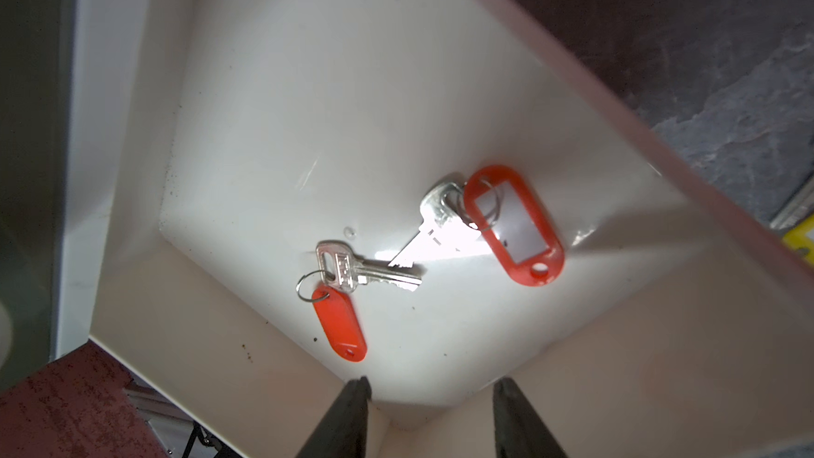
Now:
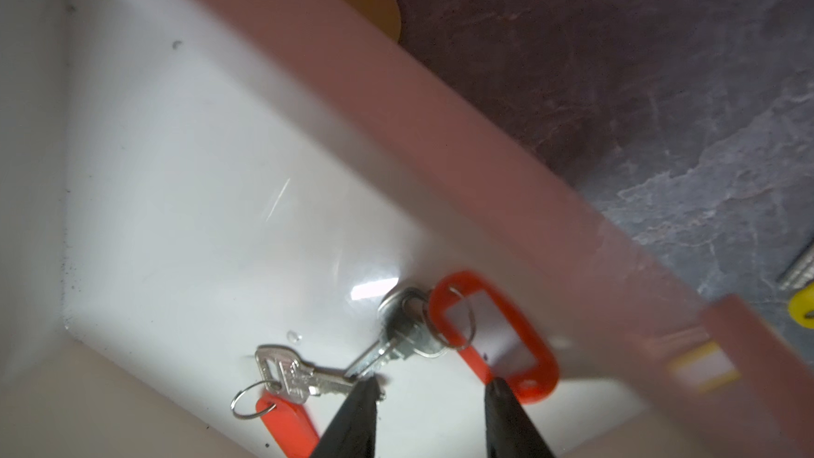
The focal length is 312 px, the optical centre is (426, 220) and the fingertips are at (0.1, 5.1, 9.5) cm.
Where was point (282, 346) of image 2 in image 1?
[338, 241]
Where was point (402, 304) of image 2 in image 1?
[442, 198]
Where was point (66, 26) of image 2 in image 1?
out of view
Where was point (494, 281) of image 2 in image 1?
[519, 172]
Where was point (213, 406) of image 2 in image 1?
[273, 302]
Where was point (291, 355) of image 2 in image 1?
[346, 249]
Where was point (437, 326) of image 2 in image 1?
[469, 214]
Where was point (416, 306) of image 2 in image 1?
[453, 198]
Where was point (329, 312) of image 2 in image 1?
[382, 209]
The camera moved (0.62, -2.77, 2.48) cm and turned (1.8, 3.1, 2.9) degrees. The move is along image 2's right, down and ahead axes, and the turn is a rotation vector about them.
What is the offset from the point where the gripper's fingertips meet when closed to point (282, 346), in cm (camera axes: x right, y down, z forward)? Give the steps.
Match in image 1: (338, 241)
Lens distortion: small
With the camera's turn undone = (338, 241) rotated by (-1.8, -3.1, -2.9) degrees = (321, 256)
Parallax in y = 256 − 346 = -90 px
Pixels from centre = 256 − 220 = 36 px
Depth = (focal length × move down − pixels from centre × move ahead) / parallax = (312 × (-2.77) − 36 × 2.48) / (-90) = (-864.24 − 89.28) / (-90) = -953.52 / (-90) = 10.6 cm
Right of the camera ≈ -4.9 cm
Down from the camera ≈ 4.0 cm
Offset = (right, down, depth) − fingertips = (-4.9, 4.0, 10.6) − (0.1, 5.1, 9.5) = (-5.0, -1.1, 1.1) cm
Between the fingers? maybe
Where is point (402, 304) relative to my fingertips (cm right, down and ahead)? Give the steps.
Match in image 1: (442, 198)
Lens distortion: small
With the camera's turn undone = (442, 198) rotated by (-1.8, -3.1, -2.9) degrees = (424, 207)
Parallax in y = 207 − 304 = -97 px
Pixels from centre = 207 − 220 = -13 px
Depth = (focal length × move down − pixels from centre × move ahead) / parallax = (312 × (-2.77) − (-13) × 2.48) / (-97) = (-864.24 − (-32.24)) / (-97) = -832 / (-97) = 8.6 cm
Right of the camera ≈ -0.7 cm
Down from the camera ≈ 2.1 cm
Offset = (right, down, depth) − fingertips = (-0.7, 2.1, 8.6) − (0.1, 5.1, 9.5) = (-0.8, -3.0, -0.9) cm
Between the fingers? no
